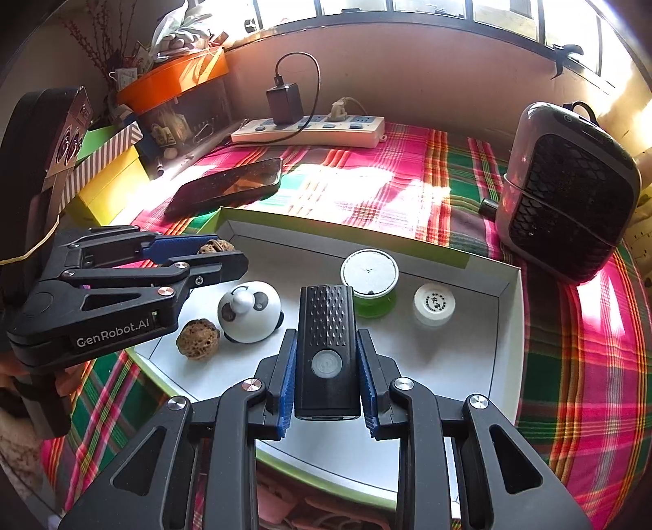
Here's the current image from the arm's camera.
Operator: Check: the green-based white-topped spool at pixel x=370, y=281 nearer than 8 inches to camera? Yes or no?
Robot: yes
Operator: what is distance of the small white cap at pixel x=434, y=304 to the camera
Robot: 5.4 inches
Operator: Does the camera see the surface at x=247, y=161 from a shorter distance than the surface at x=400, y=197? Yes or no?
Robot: no
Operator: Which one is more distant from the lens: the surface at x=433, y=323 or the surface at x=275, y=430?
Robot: the surface at x=433, y=323
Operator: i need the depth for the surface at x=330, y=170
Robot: 10.9 inches
